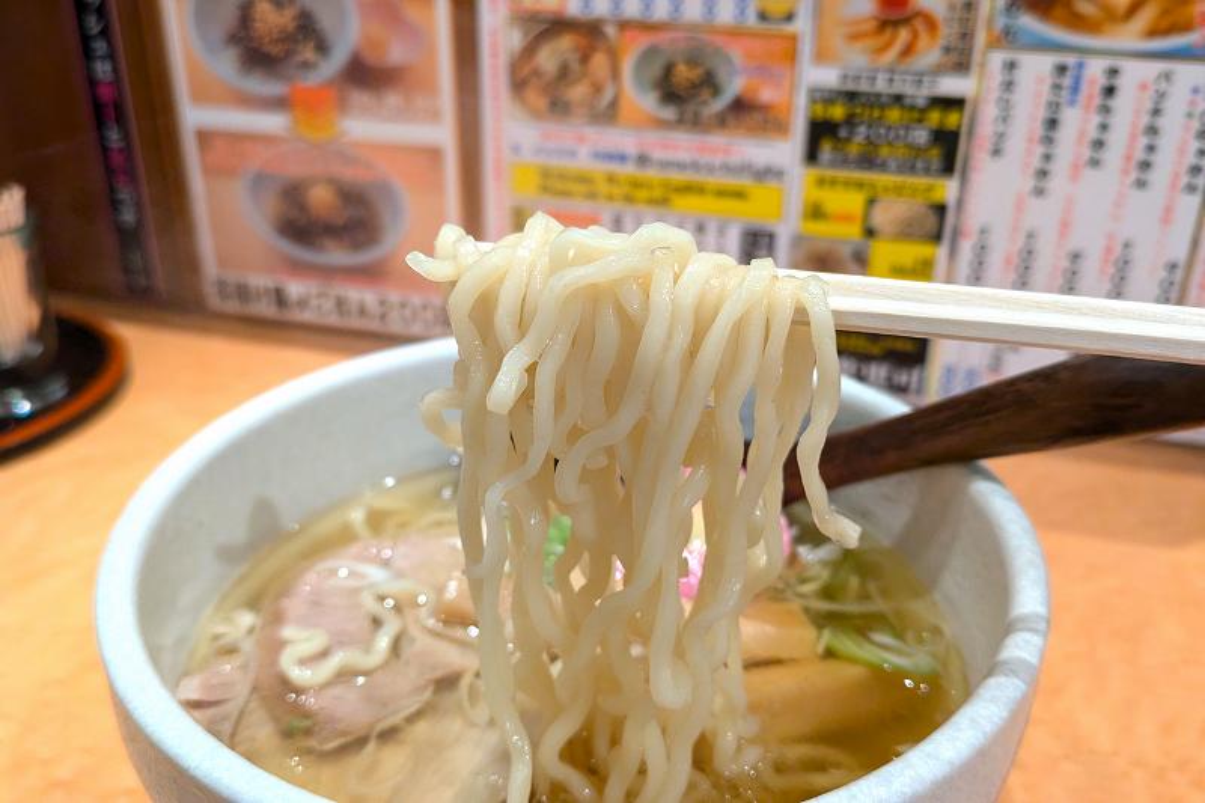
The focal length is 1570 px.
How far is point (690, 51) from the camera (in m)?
0.478
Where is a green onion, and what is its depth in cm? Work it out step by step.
Location: (877, 651)
Opposite edges: (820, 636), (940, 666)
Apparent size = sqrt((940 - 820)^2 + (666 - 636)^2) = 124 px
Actual size: about 3.1 cm
Distance = focal length * actual size / apparent size = 1570 * 3.1 / 124 = 39.2 cm
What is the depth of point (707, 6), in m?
0.468
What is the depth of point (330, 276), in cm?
55.6
